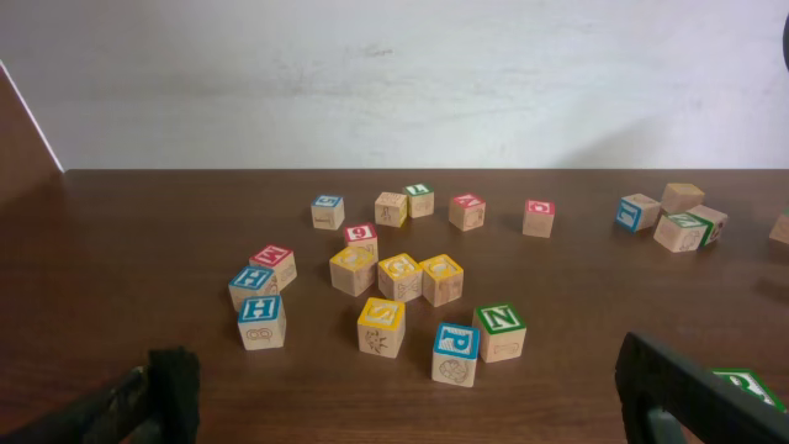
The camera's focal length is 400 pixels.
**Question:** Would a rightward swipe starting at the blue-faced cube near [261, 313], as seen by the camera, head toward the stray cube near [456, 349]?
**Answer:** Yes

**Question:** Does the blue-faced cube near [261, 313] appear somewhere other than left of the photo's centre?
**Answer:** No

